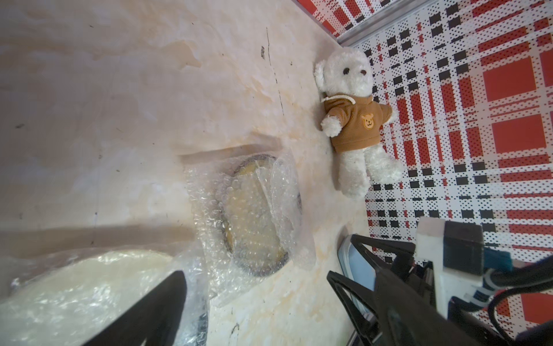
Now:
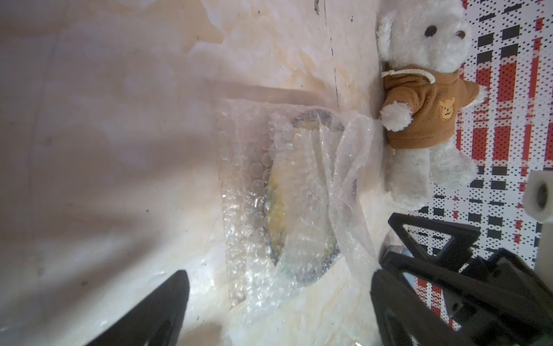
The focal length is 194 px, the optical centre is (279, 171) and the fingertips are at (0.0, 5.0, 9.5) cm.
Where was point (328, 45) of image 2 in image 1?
[273, 77]
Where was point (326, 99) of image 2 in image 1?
[273, 110]
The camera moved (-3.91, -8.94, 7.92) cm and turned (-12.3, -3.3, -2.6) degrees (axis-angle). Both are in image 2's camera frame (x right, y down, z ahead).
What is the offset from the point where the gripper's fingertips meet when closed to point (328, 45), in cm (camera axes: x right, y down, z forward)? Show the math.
In image 1: (273, 77)
Lens distortion: small
Without the rotation = (273, 77) rotated by (12.3, 3.3, 2.6) degrees = (290, 19)
Shift in x = 290 - 328 = -38 px
Pixels from centre = 290 - 279 = 11 px
Depth = (focal length * move right - pixels from centre * move ahead) / shift = (194 * (-3.91) - 11 * 7.92) / (-38) = (-758.54 - 87.12) / (-38) = -845.66 / (-38) = 22.3 cm
Right of the camera ≈ 5.6 cm
Down from the camera ≈ -13.5 cm
Offset = (right, down, depth) - fingertips = (5.6, -13.5, 22.3) - (0.0, 5.0, 9.5) = (5.6, -18.5, 12.8) cm
Between the fingers? no
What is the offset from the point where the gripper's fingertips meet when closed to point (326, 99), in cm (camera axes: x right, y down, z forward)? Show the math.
In image 1: (273, 110)
Lens distortion: small
Without the rotation = (273, 110) rotated by (12.3, 3.3, 2.6) degrees = (288, 60)
Shift in y = 60 - 99 = -39 px
Pixels from centre = 60 - 171 = -111 px
Depth = (focal length * move down - pixels from centre * move ahead) / shift = (194 * (-8.94) - (-111) * 7.92) / (-39) = (-1734.36 - (-879.12)) / (-39) = -855.24 / (-39) = 21.9 cm
Right of the camera ≈ 5.3 cm
Down from the camera ≈ -7.5 cm
Offset = (right, down, depth) - fingertips = (5.3, -7.5, 21.9) - (0.0, 5.0, 9.5) = (5.3, -12.5, 12.4) cm
Between the fingers? no
